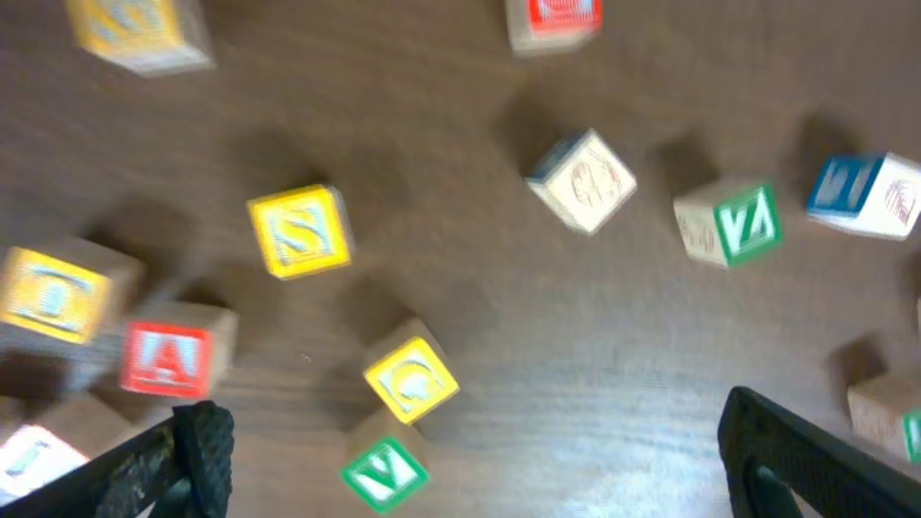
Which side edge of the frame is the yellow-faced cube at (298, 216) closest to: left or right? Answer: Left.
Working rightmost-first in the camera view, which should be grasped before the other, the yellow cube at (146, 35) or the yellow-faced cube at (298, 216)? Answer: The yellow-faced cube.
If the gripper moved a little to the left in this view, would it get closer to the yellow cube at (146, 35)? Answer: Yes.
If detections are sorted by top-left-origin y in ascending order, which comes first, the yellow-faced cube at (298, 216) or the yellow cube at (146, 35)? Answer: The yellow cube.
